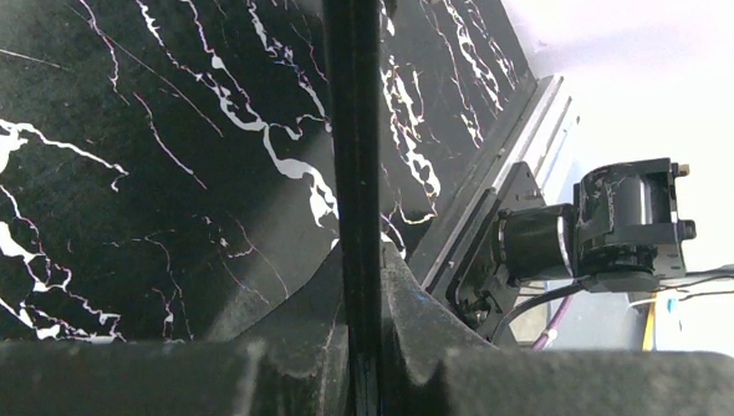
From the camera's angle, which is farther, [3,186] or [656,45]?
[656,45]

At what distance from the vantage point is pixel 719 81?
58.6 cm

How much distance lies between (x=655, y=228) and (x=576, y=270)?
6.8cm

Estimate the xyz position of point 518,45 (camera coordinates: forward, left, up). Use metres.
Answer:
(0.592, -0.169, 0.182)

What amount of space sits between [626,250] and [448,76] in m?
0.202

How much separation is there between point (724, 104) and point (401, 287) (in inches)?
25.60

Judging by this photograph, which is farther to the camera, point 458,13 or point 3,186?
point 458,13

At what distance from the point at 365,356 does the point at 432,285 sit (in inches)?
12.16

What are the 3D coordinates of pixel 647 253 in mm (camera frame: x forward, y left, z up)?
(358, -188, -30)

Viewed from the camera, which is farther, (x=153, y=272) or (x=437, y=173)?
(x=437, y=173)

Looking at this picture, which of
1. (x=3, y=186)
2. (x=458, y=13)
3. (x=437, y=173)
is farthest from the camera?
(x=458, y=13)

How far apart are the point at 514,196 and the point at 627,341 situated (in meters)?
0.328

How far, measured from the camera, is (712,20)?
1.796 feet

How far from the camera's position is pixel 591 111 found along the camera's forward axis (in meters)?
0.677

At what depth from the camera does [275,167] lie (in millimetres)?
296

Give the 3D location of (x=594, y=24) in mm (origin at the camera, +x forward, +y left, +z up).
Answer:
(598, -258, 208)

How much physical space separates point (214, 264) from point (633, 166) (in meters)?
0.297

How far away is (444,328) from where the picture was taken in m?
0.086

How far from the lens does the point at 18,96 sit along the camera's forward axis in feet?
0.670

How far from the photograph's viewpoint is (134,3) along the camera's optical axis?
247mm

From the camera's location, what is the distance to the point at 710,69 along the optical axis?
58.0 centimetres

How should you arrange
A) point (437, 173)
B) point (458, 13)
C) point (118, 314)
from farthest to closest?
point (458, 13) > point (437, 173) > point (118, 314)

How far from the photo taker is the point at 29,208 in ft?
0.661
